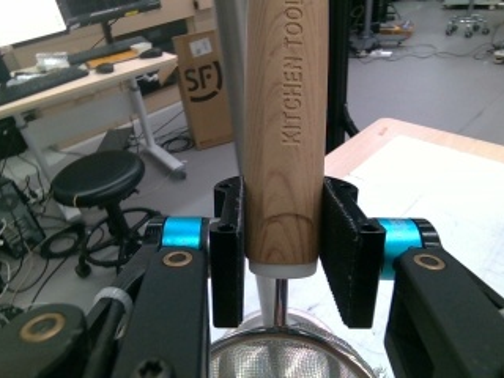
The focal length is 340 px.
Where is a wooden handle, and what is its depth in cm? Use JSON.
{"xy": [287, 22], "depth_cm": 9.3}
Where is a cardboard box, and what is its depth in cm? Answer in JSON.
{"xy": [203, 90], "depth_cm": 193.4}
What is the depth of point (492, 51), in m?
3.108
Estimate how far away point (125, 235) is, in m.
1.353
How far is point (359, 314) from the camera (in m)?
0.083
